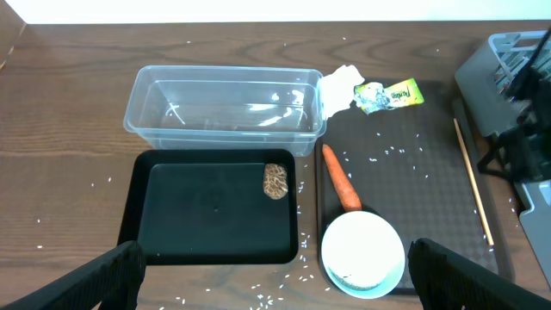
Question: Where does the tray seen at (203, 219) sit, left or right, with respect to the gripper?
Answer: left

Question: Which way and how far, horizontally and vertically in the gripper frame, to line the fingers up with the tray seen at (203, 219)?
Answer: left 124 millimetres, then down 230 millimetres

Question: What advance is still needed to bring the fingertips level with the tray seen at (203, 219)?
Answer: approx. 302 millimetres

